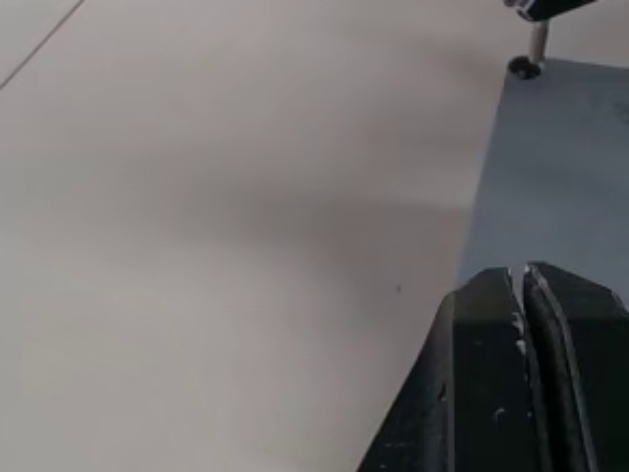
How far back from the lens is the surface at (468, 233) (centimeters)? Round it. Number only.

17

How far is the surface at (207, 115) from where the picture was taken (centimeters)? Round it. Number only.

29

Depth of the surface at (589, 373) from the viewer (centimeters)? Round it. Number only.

7

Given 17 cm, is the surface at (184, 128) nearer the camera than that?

no

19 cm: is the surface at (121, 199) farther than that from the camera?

yes

